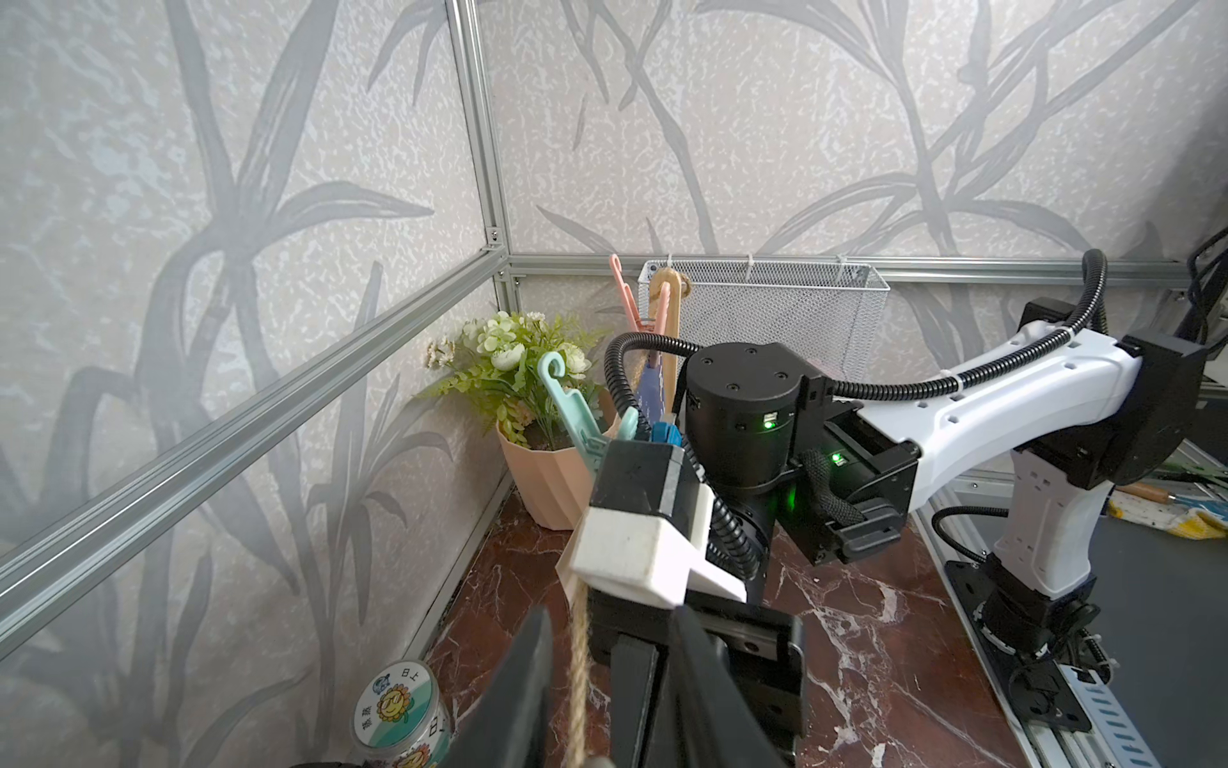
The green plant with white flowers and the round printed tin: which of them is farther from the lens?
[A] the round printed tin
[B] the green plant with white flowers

[B]

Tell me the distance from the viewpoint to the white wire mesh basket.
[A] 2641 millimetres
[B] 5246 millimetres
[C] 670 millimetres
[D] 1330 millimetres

[C]

